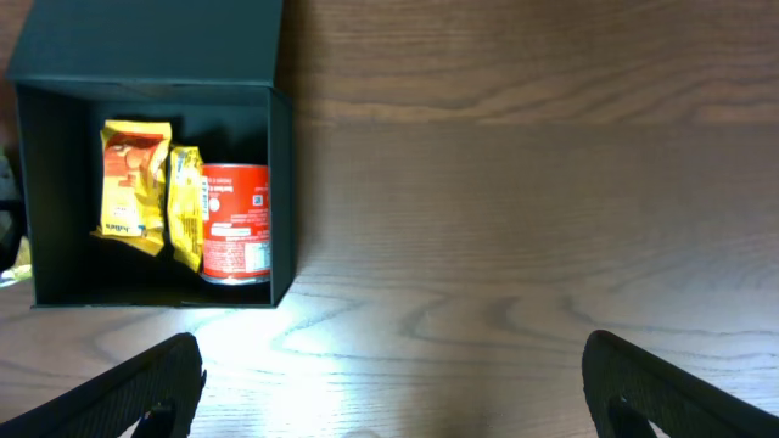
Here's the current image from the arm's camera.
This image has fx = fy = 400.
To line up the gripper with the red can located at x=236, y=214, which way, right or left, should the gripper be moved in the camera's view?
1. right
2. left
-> 2.
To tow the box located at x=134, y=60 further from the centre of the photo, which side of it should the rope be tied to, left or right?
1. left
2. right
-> 1.
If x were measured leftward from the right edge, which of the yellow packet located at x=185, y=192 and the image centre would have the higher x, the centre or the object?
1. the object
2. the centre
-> 1.
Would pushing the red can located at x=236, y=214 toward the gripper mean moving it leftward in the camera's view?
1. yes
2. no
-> 2.
